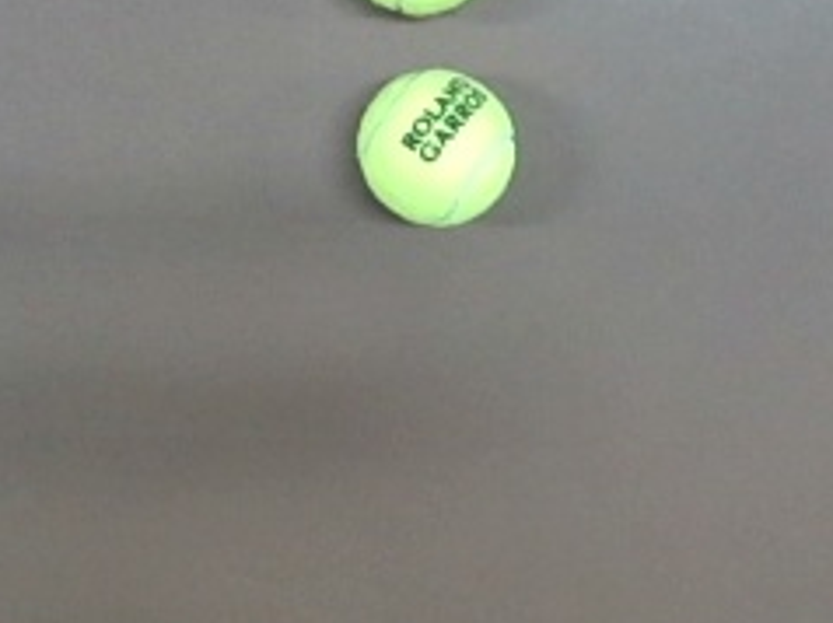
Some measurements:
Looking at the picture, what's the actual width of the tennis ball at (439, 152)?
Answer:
2.6 inches
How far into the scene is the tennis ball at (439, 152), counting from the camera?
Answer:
22.4 inches
